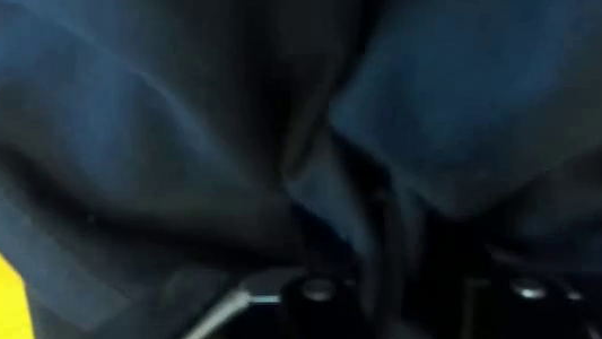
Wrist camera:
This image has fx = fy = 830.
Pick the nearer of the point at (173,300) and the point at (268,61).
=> the point at (173,300)
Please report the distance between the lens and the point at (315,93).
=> 14.5 centimetres
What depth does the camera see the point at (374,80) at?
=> 14.3 centimetres
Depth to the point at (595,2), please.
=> 13.5 centimetres
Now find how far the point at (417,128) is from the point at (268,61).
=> 2.8 centimetres
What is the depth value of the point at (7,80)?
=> 14.7 centimetres
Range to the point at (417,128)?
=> 14.3 centimetres
